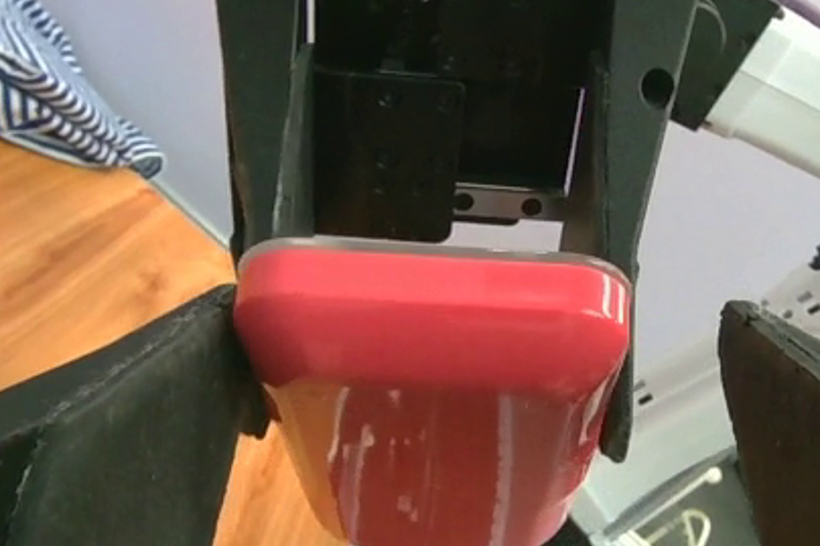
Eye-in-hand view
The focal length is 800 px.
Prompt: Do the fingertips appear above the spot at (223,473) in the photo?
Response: yes

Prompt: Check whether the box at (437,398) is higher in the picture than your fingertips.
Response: no

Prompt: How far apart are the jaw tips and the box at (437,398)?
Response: 1.1in

